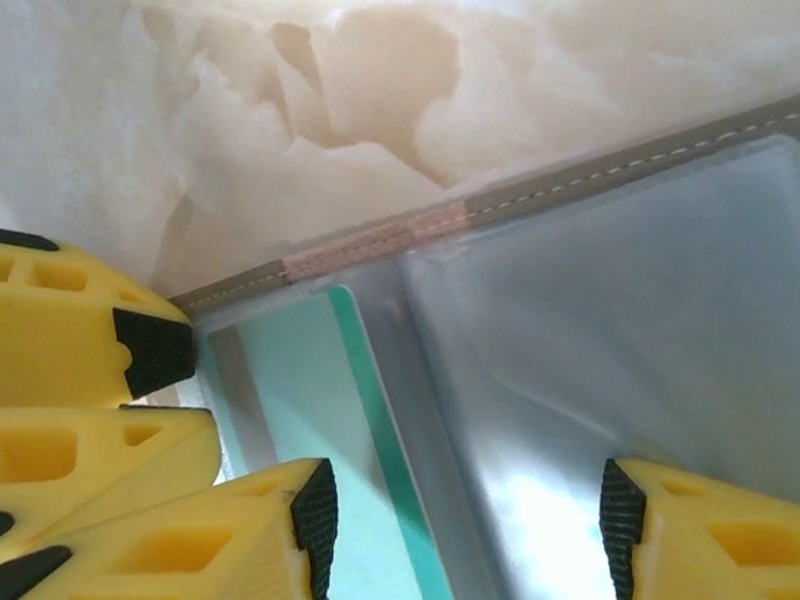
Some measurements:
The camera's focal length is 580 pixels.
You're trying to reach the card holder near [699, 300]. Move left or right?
Right.

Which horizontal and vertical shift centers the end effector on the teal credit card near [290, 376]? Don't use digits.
Left by thirty-six millimetres, up by three millimetres.

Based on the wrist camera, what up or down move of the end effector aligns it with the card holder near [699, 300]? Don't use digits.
Up by thirty-one millimetres.

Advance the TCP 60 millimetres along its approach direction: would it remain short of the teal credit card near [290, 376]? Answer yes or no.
No.

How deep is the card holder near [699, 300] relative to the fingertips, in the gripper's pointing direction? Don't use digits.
Six millimetres.

